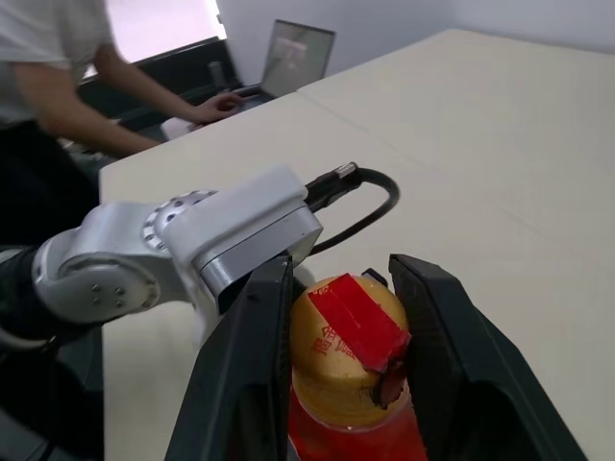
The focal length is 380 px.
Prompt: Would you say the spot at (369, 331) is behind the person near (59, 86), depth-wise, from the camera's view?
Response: No.

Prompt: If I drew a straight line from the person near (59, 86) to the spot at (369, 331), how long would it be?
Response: Just about 1003 millimetres.

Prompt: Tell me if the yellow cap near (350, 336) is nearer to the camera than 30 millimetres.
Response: No.

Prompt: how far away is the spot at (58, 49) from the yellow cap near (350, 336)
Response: Estimated: 1020 millimetres.

